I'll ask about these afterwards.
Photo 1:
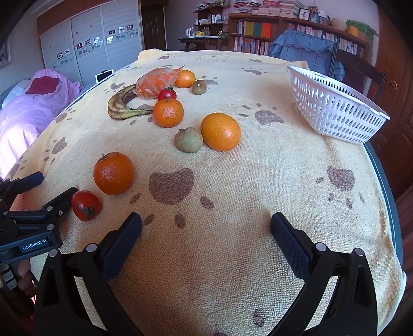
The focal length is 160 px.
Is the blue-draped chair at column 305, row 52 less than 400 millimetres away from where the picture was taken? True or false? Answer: false
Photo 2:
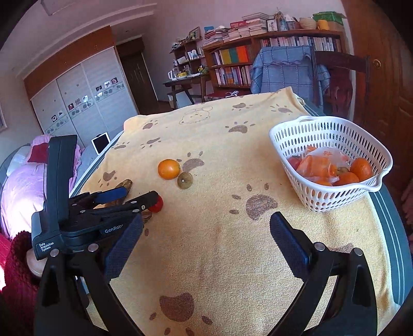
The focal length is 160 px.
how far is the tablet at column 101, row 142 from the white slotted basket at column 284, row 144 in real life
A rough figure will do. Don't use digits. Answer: one thousand four hundred seventy-six millimetres
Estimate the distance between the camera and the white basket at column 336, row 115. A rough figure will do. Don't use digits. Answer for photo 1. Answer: one hundred thirty-one millimetres
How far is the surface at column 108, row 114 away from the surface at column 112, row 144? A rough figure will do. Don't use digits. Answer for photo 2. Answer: three thousand one hundred seventy-two millimetres
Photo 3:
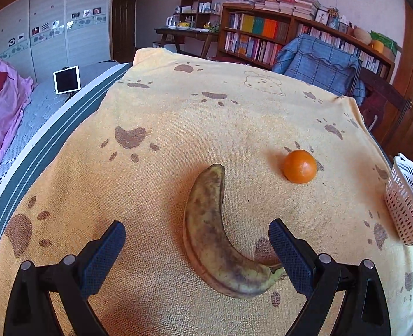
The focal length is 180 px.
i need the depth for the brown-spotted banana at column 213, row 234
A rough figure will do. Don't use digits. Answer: one hundred thirteen millimetres
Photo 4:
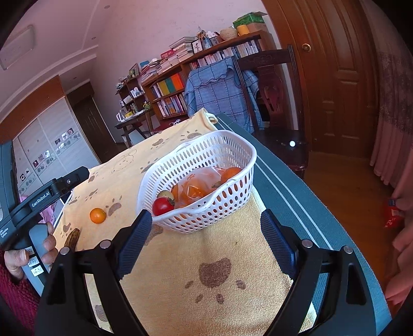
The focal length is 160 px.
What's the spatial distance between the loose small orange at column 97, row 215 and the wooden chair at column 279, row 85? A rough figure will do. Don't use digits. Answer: one thousand sixty-four millimetres
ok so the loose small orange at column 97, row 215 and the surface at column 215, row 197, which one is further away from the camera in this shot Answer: the loose small orange at column 97, row 215
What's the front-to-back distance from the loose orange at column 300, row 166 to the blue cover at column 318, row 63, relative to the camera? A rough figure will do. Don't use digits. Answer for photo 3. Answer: six hundred fifty-nine millimetres
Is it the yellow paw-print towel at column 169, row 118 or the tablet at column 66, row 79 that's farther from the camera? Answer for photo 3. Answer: the tablet
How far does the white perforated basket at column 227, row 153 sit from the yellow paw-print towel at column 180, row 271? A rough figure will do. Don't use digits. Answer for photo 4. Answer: two hundred three millimetres
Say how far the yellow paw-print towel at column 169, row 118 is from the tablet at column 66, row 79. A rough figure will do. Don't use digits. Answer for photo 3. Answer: one thousand one hundred thirty-one millimetres
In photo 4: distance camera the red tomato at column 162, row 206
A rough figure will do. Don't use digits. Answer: two hundred one millimetres
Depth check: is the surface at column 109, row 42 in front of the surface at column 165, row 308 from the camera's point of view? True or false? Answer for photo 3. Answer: false
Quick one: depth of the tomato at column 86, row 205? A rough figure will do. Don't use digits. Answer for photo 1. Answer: one hundred four millimetres
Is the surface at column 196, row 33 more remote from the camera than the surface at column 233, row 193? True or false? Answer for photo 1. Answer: true
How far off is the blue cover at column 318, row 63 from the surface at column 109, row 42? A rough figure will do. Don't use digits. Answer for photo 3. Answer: three thousand two hundred thirty-five millimetres
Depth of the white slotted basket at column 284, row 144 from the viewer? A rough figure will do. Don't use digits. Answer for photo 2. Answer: two hundred thirty-six millimetres
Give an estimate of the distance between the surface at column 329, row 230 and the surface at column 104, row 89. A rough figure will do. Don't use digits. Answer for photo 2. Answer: three thousand eight hundred ninety-eight millimetres
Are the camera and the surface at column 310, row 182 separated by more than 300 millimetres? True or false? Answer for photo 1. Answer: false
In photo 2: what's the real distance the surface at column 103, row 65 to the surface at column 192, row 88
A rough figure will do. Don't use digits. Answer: two thousand one hundred seven millimetres
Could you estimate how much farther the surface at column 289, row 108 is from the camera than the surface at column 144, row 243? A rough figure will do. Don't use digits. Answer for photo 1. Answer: one hundred twenty-nine millimetres
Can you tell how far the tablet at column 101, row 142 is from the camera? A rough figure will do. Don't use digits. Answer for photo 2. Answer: one thousand two hundred twenty-three millimetres
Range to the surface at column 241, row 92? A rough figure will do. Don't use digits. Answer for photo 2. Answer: one thousand four hundred twenty-five millimetres
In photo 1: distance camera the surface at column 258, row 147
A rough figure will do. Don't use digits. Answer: one hundred seventy-one millimetres
